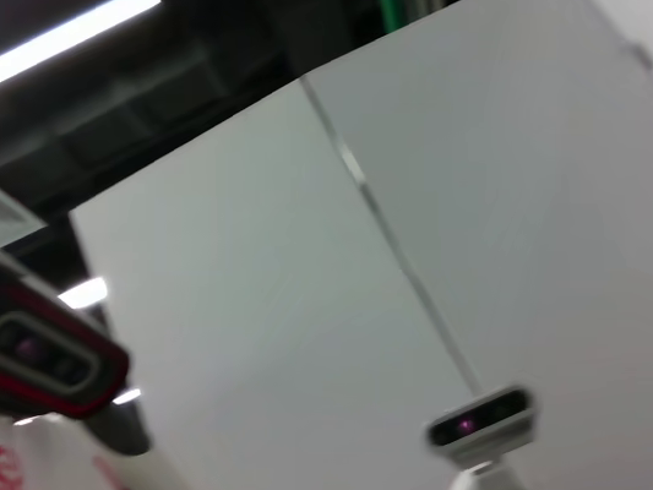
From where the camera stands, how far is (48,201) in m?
2.939

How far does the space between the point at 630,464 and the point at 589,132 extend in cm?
37.1

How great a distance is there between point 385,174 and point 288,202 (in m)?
0.124

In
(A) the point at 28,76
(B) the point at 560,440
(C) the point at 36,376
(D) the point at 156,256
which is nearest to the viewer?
(C) the point at 36,376

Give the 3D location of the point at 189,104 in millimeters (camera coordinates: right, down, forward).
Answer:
(-495, -506, 2685)

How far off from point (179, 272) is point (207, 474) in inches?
9.72

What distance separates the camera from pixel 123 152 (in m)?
2.804

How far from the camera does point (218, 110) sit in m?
2.737

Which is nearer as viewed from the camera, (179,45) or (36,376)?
(36,376)

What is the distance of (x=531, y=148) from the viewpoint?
0.873 metres

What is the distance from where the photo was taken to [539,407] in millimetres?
763

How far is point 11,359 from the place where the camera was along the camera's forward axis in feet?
1.084

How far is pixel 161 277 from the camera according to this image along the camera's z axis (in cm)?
92.4

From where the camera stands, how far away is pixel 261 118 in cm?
97.3

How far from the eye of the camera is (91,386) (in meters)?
0.360

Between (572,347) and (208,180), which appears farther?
(208,180)

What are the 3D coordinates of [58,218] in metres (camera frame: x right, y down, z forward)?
(-1.091, -0.107, 3.025)

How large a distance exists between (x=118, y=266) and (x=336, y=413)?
1.129 ft

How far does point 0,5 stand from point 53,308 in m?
2.275

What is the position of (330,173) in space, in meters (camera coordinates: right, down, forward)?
(0.005, -0.089, 0.917)

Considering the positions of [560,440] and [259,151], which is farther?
[259,151]

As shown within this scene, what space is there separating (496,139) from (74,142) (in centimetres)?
215.5

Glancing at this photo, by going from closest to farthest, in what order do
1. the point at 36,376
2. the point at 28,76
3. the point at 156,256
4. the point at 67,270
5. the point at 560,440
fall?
1. the point at 36,376
2. the point at 560,440
3. the point at 156,256
4. the point at 28,76
5. the point at 67,270
